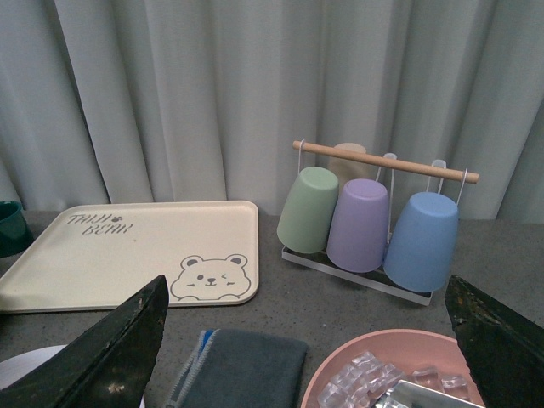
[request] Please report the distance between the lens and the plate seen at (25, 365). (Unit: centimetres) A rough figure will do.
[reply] It's about 35 centimetres away.
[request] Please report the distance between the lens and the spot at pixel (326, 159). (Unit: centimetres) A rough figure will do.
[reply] It's about 56 centimetres away.
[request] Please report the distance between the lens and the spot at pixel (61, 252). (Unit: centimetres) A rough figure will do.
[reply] It's about 56 centimetres away.
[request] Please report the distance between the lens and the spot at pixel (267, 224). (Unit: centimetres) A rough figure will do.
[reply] It's about 64 centimetres away.
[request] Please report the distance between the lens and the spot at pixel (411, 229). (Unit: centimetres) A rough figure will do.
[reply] It's about 38 centimetres away.
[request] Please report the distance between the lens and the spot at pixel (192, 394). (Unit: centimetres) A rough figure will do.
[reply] It's about 34 centimetres away.
